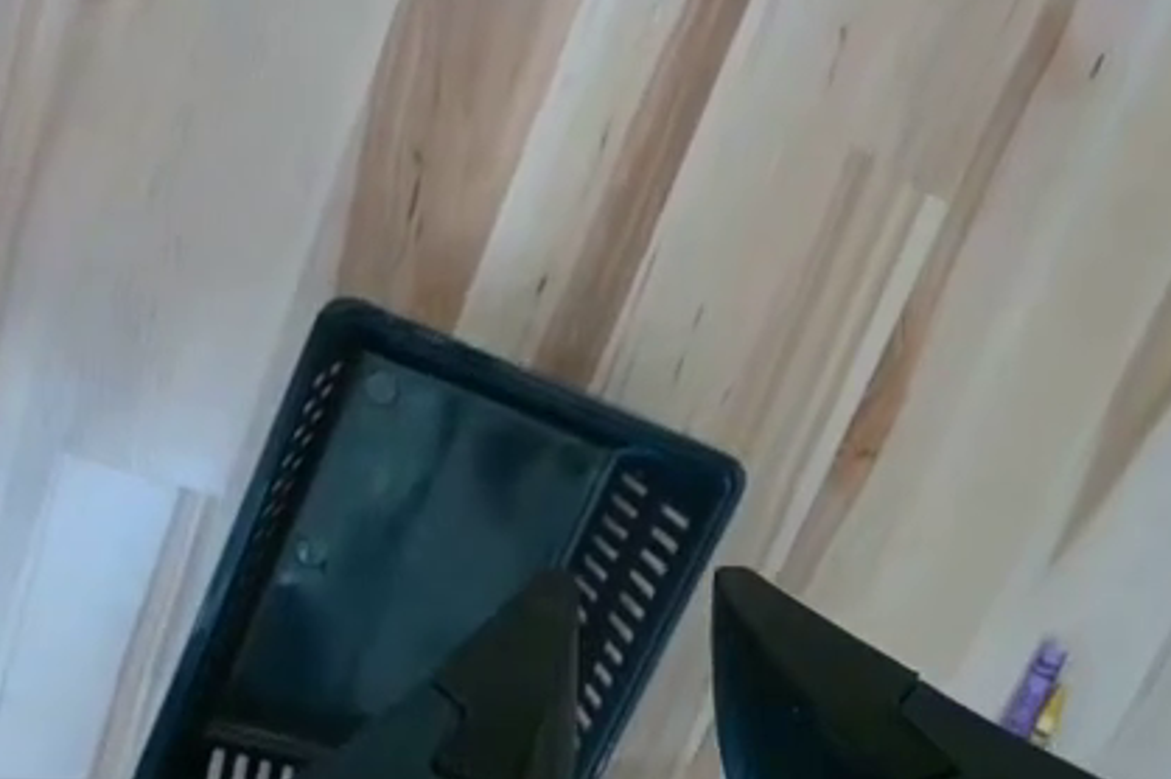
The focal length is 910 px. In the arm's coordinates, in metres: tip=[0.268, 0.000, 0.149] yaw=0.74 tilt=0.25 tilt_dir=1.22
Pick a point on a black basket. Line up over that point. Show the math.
Black basket: at (455, 477)
Going straight down, the gripper lands at: (481, 398)
Gap right in the image: about -0.009 m
Gap up in the image: about -0.023 m
Image right, in the arm's axes = (cos(yaw), sin(yaw)) = (cos(0.74), sin(0.74)) = (0.738, 0.674)
Image up, in the arm's axes = (-sin(yaw), cos(yaw)) = (-0.674, 0.738)
Move = gap right * image right + gap up * image up = -0.009 * (0.738, 0.674) + (-0.023) * (-0.674, 0.738) = (0.009, -0.023) m
New position = tip + move = (0.268, 0.000) + (0.009, -0.023) = (0.277, -0.023) m
Length of the move = sqrt(0.009^2 + (-0.023)^2) = 0.025 m
Lined up before the move (within 0.02 m)? 0.025 >= 0.02, so no
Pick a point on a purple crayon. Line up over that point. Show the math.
Purple crayon: at (1040, 685)
Going straight down, the gripper lands at: (481, 398)
Gap right in the image: about 0.212 m
Gap up in the image: about -0.123 m
Image right, in the arm's axes = (cos(yaw), sin(yaw)) = (cos(0.74), sin(0.74)) = (0.738, 0.674)
Image up, in the arm's axes = (-sin(yaw), cos(yaw)) = (-0.674, 0.738)
Move = gap right * image right + gap up * image up = 0.212 * (0.738, 0.674) + (-0.123) * (-0.674, 0.738) = (0.239, 0.052) m
New position = tip + move = (0.268, 0.000) + (0.239, 0.052) = (0.507, 0.052) m
Length of the move = sqrt(0.239^2 + 0.052^2) = 0.245 m
Lined up before the move (within 0.02 m)? 0.245 >= 0.02, so no
